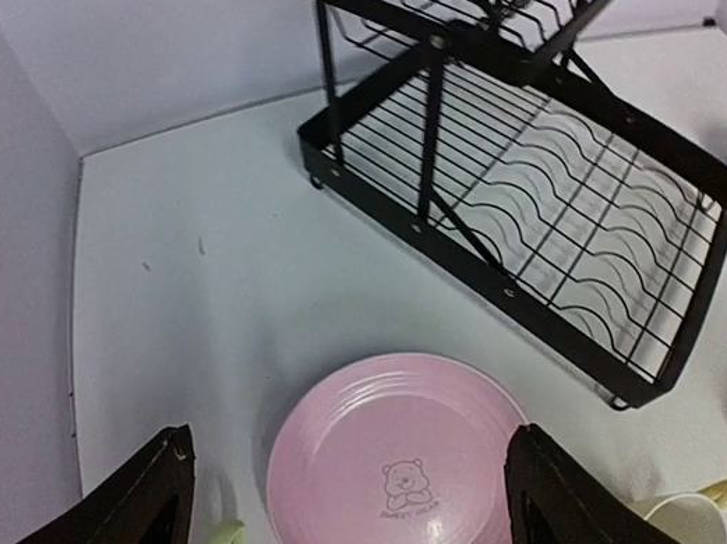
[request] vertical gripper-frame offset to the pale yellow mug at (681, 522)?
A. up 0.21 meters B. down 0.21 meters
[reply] B
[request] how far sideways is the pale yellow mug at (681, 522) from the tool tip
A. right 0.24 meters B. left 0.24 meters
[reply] A
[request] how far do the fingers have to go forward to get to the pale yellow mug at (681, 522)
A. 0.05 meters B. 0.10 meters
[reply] A
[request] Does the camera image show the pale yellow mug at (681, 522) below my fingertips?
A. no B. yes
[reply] B
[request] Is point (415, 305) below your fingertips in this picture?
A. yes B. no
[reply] B
